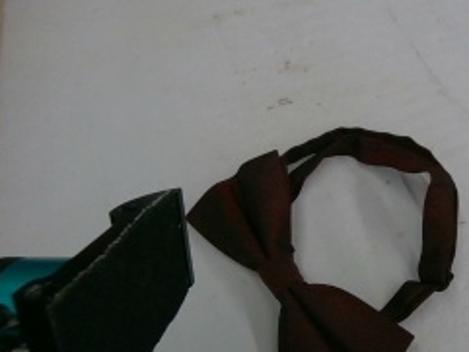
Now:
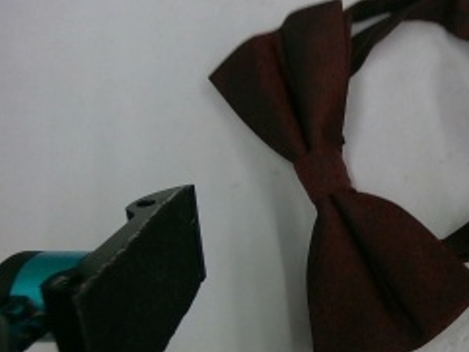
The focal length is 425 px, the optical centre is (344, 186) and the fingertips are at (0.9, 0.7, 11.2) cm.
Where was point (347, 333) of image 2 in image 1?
out of view
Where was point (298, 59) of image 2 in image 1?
[252, 195]
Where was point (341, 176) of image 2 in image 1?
[294, 273]
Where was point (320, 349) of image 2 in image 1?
out of view
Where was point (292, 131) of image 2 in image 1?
[253, 246]
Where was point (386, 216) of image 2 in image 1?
[332, 297]
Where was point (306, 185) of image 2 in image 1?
[269, 285]
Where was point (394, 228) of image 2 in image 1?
[338, 304]
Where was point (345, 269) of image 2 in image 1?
[307, 342]
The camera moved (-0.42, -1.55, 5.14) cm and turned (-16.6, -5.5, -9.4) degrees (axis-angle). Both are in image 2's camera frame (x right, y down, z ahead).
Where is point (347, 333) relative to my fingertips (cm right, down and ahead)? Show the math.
Same point in image 1: out of view, so can't triangulate
Depth by eye ≈ 13.2 cm
Right of the camera = (x − centre x) × depth / focal length = (347 − 344) × 13.2 / 425 = 0.1 cm
Down from the camera = (y − centre y) × depth / focal length = (333 − 186) × 13.2 / 425 = 4.6 cm
From the fingertips = (right, down, depth) − fingertips = (0.1, 4.6, 13.2) − (0.9, 0.7, 11.2) = (-0.8, 3.9, 2.0) cm
Would closing now pinch that exact spot? no
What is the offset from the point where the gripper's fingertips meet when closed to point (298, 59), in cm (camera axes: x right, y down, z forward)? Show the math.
Same point in image 1: (252, 195)
Lens distortion: small
With the camera's turn undone = (252, 195) rotated by (16.6, 5.5, 9.4) degrees = (301, 58)
Shift in x = 301 − 298 = 3 px, too small to triangulate
Depth by eye ≈ 14.7 cm
Right of the camera = (x − centre x) × depth / focal length = (298 − 344) × 14.7 / 425 = -1.6 cm
Down from the camera = (y − centre y) × depth / focal length = (59 − 186) × 14.7 / 425 = -4.4 cm
From the fingertips = (right, down, depth) − fingertips = (-1.6, -4.4, 14.7) − (0.9, 0.7, 11.2) = (-2.5, -5.1, 3.5) cm
Would closing now pinch that exact spot? no
